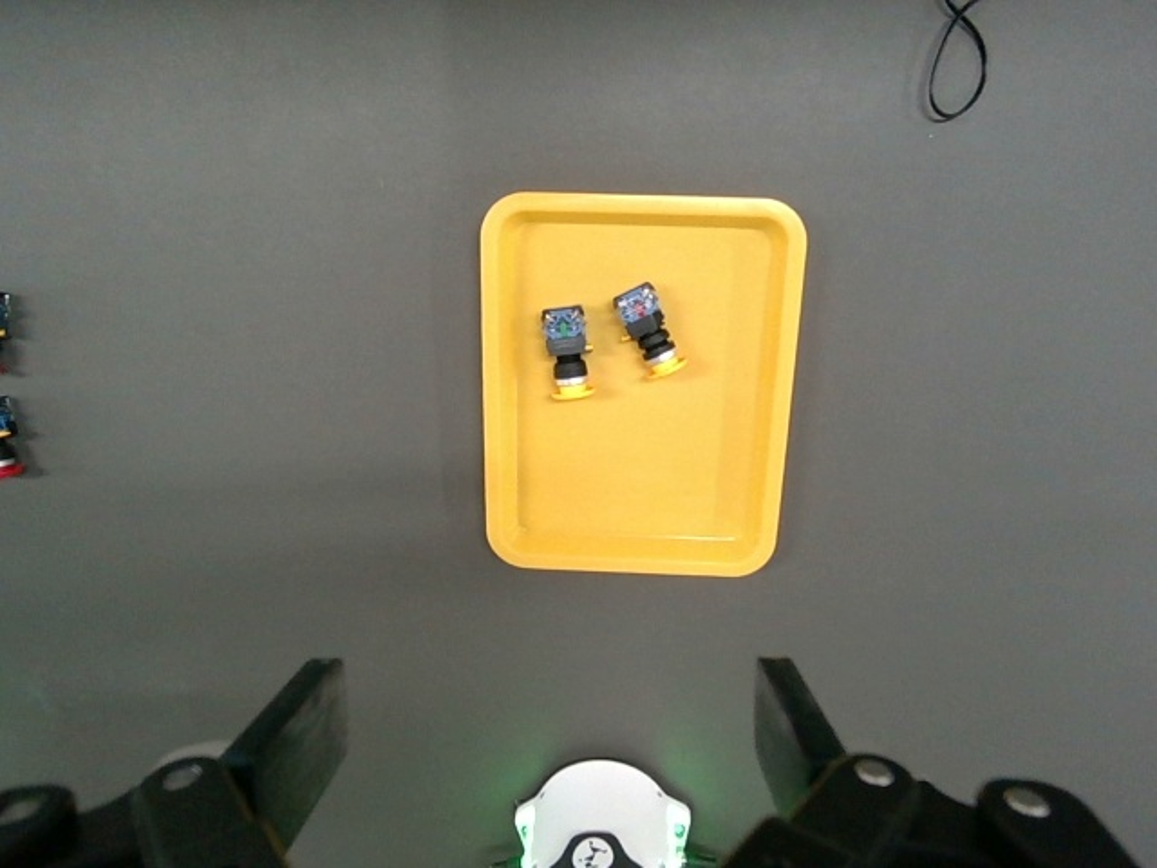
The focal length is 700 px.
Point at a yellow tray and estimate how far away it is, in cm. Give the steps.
Location: (633, 487)
Edge pixels: (631, 572), (645, 196)
Apparent span = √((645 − 631)² + (572 − 196)²) = 376 px
True span ≈ 33.6 cm
Depth = focal length × true span ÷ apparent span = 700 × 33.6 ÷ 376 = 62.6 cm
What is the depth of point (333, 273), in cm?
61.9
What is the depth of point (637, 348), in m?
0.621
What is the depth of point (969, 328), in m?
0.602
